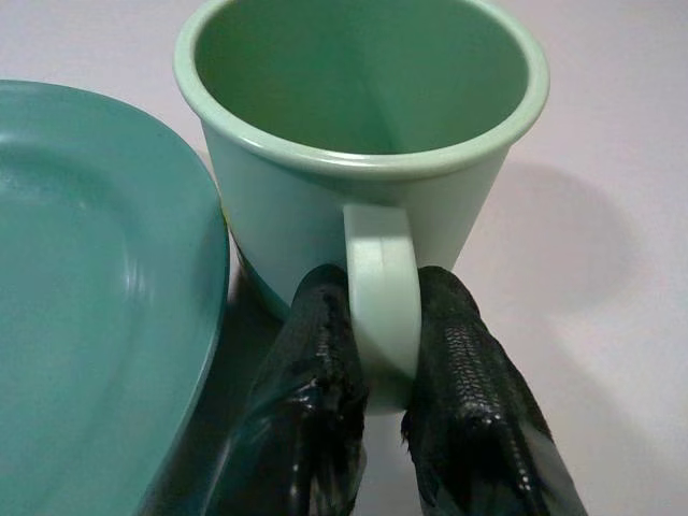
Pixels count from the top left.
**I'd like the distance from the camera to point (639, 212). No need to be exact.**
Approx. 19 cm

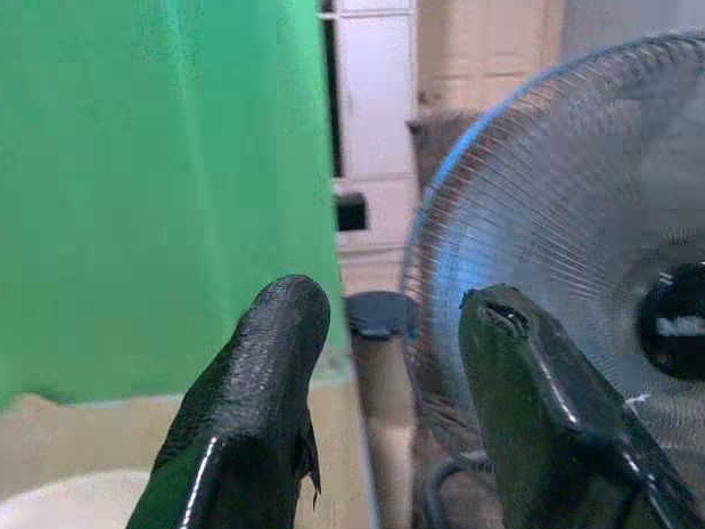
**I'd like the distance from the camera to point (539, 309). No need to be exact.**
Approx. 8 cm

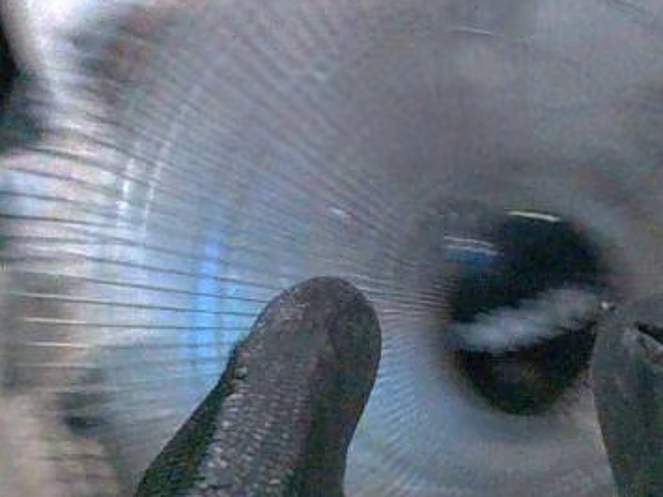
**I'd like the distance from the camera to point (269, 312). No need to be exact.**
Approx. 9 cm

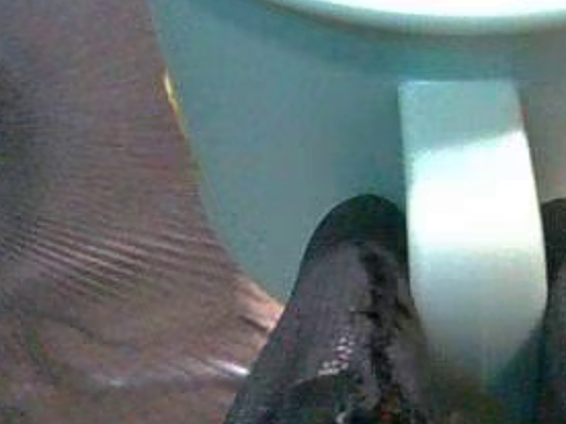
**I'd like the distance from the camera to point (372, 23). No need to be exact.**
Approx. 7 cm

